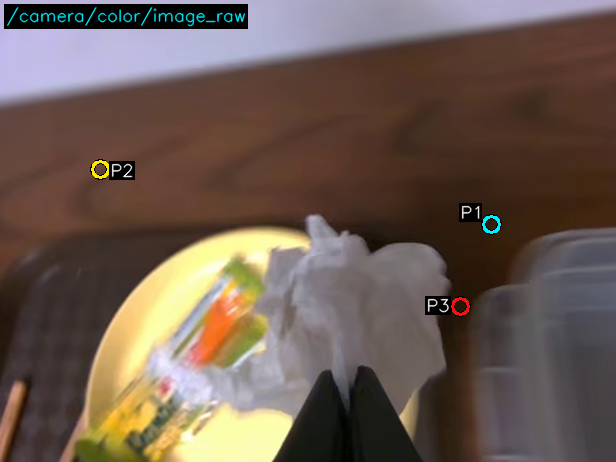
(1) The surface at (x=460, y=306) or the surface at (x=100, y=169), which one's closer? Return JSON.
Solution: {"answer": "surface at (x=460, y=306)"}
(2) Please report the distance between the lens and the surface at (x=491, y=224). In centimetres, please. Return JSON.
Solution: {"answer_cm": 29.9}
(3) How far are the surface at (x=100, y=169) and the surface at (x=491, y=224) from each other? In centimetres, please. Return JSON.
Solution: {"answer_cm": 28.7}
